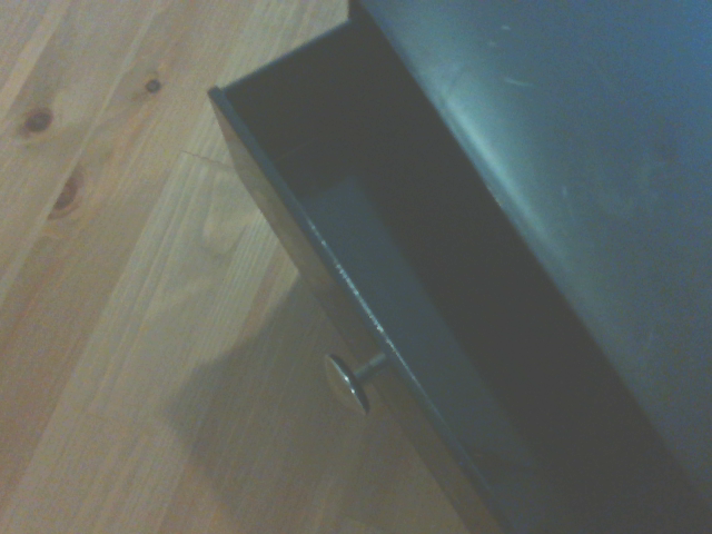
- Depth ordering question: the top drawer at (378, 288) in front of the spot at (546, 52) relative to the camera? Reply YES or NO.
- NO
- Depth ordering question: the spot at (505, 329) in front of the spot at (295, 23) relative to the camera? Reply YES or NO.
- YES
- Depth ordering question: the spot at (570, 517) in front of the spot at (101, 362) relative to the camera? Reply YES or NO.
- YES
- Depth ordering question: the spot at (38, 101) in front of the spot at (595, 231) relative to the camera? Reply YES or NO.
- NO
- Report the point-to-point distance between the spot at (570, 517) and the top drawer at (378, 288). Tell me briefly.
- Around 10.5 cm.
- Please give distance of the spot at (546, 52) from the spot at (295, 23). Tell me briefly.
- It's about 22.3 cm.
